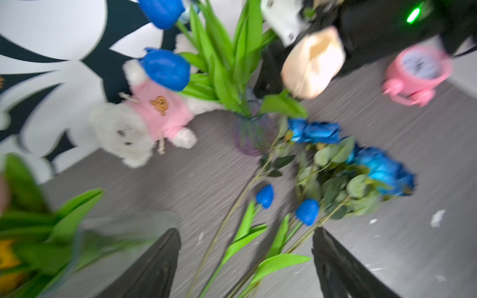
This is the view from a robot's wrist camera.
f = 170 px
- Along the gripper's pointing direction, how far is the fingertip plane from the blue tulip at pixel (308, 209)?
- About 14.8cm along the axis.
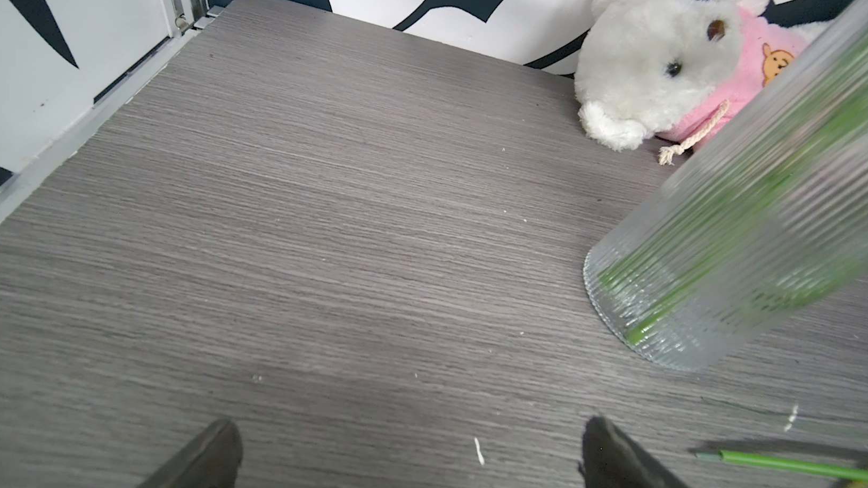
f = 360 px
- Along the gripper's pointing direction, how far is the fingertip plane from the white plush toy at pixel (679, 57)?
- About 25.6cm along the axis.
